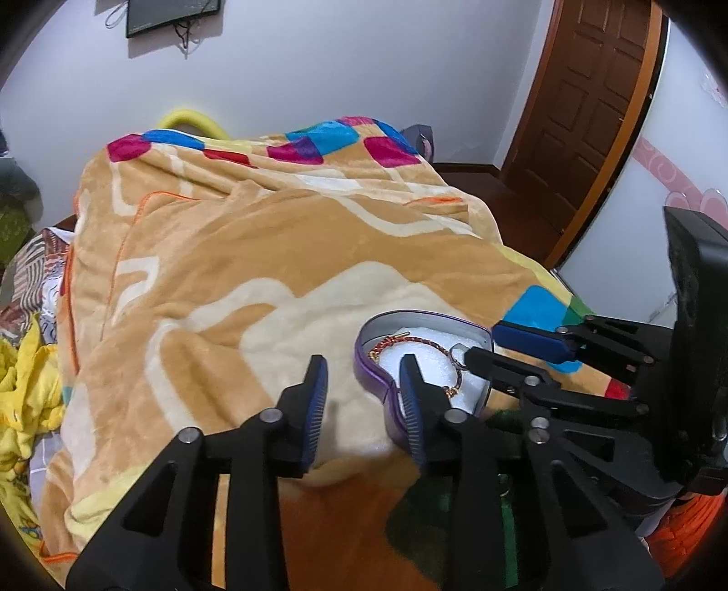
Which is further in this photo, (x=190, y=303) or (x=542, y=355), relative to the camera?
(x=190, y=303)

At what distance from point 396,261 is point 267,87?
1170 millimetres

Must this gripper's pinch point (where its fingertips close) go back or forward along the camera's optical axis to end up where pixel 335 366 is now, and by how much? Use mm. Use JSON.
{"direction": "forward", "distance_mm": 69}

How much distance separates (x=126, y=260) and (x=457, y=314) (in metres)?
0.41

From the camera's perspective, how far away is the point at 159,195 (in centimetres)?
33.8

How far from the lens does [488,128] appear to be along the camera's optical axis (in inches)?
62.38

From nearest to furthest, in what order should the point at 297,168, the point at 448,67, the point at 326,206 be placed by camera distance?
the point at 326,206 < the point at 297,168 < the point at 448,67

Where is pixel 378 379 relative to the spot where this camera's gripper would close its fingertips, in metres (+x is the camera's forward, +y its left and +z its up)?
(0.041, -0.009, -0.020)

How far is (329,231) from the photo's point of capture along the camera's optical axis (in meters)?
0.27

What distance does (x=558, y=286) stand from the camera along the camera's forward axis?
0.30 m

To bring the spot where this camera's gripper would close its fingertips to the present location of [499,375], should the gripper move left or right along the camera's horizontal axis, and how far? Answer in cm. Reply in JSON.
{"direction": "right", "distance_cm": 7.1}

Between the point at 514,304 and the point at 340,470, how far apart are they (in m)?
0.22

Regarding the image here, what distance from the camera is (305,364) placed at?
0.19 metres

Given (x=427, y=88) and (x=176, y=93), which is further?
(x=427, y=88)

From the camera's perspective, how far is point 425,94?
1.24 m

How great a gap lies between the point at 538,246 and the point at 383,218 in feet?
4.96

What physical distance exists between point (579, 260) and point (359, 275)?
1183 millimetres

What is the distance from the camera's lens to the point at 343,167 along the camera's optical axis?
0.56 meters

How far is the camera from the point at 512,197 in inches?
68.59

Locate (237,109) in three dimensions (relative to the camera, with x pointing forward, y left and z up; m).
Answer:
(0.939, 0.557, 0.803)

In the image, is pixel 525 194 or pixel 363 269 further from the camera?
pixel 525 194

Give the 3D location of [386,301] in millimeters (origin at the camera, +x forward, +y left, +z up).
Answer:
(244, -19, -7)

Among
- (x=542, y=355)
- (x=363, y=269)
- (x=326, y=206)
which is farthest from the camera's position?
(x=326, y=206)

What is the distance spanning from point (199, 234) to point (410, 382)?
246 mm

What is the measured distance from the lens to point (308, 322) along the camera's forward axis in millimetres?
219

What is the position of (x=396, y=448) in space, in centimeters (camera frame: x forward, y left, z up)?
(16.0, -2.0, -10.1)

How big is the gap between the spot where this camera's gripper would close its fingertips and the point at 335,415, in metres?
0.07
